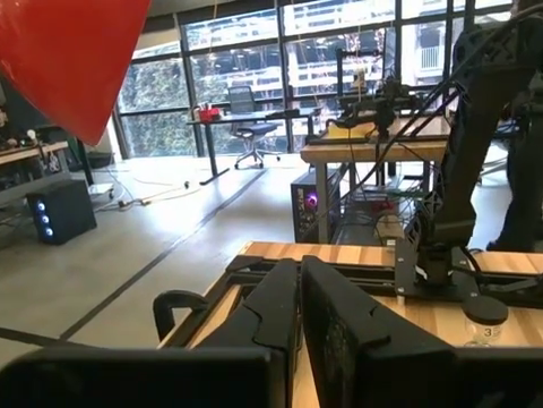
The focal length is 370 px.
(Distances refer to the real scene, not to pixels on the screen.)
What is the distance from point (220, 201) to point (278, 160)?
1412 mm

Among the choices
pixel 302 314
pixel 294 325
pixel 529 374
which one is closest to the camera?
pixel 529 374

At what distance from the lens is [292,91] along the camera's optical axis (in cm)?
472.8

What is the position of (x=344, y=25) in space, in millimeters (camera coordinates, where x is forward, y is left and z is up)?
(4304, -853, 2087)

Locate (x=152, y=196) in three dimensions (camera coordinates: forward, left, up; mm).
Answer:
(4311, 1411, 86)

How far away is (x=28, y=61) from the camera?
141 mm

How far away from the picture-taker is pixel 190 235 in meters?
3.192

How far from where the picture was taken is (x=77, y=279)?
2.632 meters

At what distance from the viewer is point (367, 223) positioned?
2627 mm

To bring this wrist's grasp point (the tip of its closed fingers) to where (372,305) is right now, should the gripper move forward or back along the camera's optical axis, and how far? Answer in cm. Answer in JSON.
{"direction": "back", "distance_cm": 3.6}

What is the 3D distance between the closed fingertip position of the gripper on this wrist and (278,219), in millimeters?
3209

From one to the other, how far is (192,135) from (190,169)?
0.531m

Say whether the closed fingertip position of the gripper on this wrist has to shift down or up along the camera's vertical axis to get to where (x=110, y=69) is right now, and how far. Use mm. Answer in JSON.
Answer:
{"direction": "up", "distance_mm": 73}

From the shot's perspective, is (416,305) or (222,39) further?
(222,39)

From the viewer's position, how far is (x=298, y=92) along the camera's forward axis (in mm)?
4707

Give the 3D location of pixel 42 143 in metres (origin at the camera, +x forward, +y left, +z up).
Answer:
(3.437, 2.180, 0.575)

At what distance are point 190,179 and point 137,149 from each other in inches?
56.06

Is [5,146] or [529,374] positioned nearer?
[529,374]

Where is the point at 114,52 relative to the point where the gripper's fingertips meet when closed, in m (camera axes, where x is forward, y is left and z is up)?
(0.031, 0.069, 0.078)

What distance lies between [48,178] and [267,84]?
2.812m

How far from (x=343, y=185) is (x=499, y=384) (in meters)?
3.046

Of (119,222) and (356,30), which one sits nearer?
(119,222)

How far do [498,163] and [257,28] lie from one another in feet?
10.447

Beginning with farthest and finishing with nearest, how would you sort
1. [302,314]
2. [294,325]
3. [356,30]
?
[356,30]
[302,314]
[294,325]

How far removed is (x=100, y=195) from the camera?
433.6cm

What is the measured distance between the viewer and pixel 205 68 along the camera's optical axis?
4.997 m

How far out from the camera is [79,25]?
0.136m
